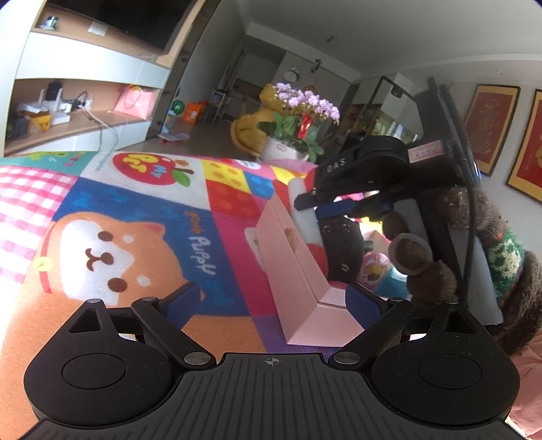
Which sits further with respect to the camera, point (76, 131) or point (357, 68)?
point (357, 68)

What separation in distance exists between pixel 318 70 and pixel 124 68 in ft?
16.081

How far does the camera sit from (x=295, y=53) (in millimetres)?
4685

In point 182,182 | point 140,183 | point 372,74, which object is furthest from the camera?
point 372,74

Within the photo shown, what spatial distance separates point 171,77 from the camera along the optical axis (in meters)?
2.049

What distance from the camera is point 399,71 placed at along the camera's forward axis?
3162mm

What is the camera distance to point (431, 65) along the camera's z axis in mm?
2353

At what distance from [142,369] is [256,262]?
24.0 cm

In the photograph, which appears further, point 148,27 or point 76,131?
point 148,27

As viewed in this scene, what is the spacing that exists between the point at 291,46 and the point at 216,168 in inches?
222.12

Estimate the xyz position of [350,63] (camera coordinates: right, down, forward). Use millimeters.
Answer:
(1683, -3425, 4448)

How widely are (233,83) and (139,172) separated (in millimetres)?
5982

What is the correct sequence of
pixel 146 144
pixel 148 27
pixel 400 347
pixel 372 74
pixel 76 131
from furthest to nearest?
pixel 372 74
pixel 146 144
pixel 148 27
pixel 76 131
pixel 400 347

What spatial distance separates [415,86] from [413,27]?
136.2 centimetres

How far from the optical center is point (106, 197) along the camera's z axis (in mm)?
255

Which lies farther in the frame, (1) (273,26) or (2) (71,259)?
(1) (273,26)

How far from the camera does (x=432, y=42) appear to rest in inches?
79.24

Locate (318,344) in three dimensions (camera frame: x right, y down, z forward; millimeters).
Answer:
(40, 104, 197)

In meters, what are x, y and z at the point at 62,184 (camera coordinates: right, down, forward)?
(-0.250, -0.047, 0.225)

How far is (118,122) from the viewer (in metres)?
1.496

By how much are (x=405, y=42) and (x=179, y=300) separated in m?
3.900

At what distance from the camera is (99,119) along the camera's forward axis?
1345mm

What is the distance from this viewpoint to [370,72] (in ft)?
13.703
